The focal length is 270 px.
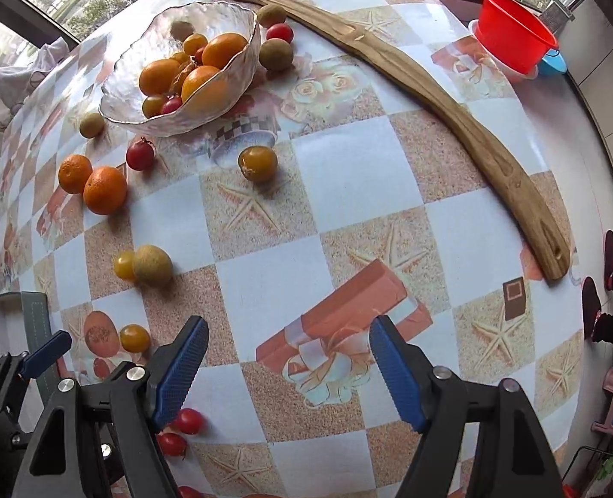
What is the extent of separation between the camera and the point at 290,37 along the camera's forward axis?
0.515 feet

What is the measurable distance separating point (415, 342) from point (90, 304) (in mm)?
252

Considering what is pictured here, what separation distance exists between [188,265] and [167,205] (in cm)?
4.7

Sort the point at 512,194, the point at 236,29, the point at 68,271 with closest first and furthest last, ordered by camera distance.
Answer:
the point at 512,194 → the point at 236,29 → the point at 68,271

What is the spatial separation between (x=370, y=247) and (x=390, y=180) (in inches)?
1.66

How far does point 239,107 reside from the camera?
166 millimetres

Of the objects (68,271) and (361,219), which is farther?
(68,271)

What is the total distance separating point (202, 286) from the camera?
157 millimetres

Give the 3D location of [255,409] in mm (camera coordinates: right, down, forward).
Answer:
(-31, 104, 146)

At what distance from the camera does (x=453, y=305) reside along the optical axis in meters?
0.14

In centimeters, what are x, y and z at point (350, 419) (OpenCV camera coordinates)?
(2.9, 10.6, 13.9)

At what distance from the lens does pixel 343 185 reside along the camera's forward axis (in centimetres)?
15.3

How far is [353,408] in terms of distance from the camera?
140 mm

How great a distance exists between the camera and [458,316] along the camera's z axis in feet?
0.45

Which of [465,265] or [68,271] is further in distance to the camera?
[68,271]

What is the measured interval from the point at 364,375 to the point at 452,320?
62 mm

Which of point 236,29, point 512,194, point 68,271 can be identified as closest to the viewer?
point 512,194

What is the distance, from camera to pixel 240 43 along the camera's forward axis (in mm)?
138

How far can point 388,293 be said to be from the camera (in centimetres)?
14.4

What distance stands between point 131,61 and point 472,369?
34.3cm

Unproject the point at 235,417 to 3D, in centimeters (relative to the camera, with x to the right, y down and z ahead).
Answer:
(-4.6, 11.4, 14.7)
